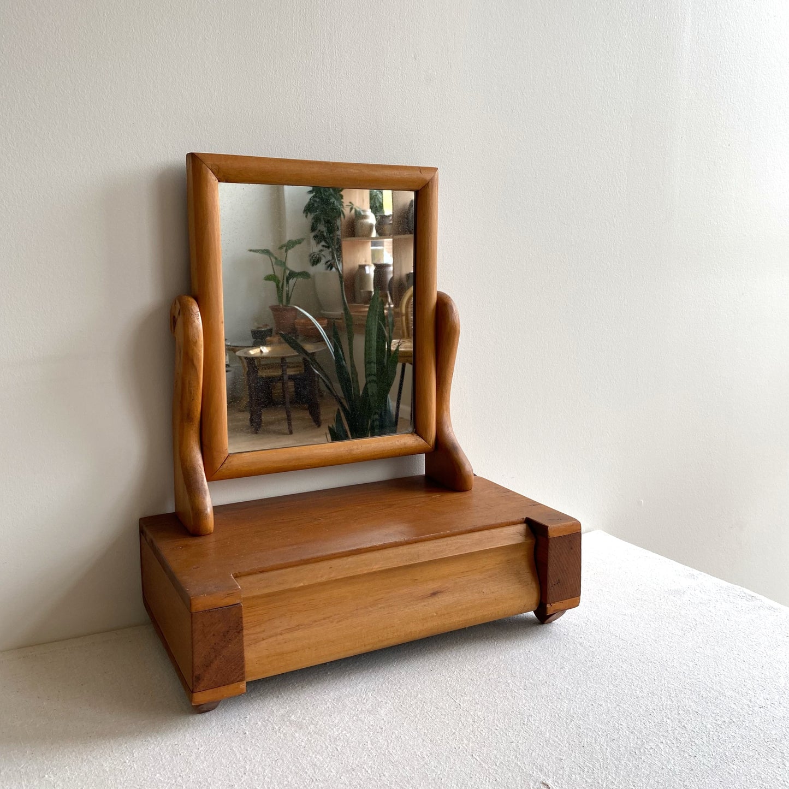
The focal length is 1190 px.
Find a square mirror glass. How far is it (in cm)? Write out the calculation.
Location: (316, 312)
Endpoints: (316, 187), (316, 443)
Size in pixels = 443 - 187 = 256 px
Actual size ≈ 23.0 cm
Depth = focal length * actual size / size in pixels = 1190 * 23.0 / 256 = 106.9 cm
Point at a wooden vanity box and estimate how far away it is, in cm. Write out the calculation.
Location: (337, 533)
Endpoints: (242, 158), (372, 647)
Size in pixels = sqrt((372 - 242)^2 + (647 - 158)^2) = 506 px
Actual size ≈ 42.9 cm
Depth = focal length * actual size / size in pixels = 1190 * 42.9 / 506 = 100.9 cm
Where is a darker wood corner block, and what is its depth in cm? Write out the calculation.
Location: (557, 563)
Endpoints: (557, 514), (559, 611)
Size in pixels = sqrt((559 - 557)^2 + (611 - 514)^2) = 97 px
Actual size ≈ 8.6 cm
Depth = focal length * actual size / size in pixels = 1190 * 8.6 / 97 = 105.5 cm
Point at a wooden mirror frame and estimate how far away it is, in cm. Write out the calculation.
Location: (212, 307)
Endpoints: (297, 160), (314, 466)
Size in pixels = sqrt((314 - 297)^2 + (466 - 160)^2) = 306 px
Actual size ≈ 27.0 cm
Depth = focal length * actual size / size in pixels = 1190 * 27.0 / 306 = 105.0 cm
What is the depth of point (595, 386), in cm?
129.2
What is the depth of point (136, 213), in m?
1.015
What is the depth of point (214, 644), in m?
0.899
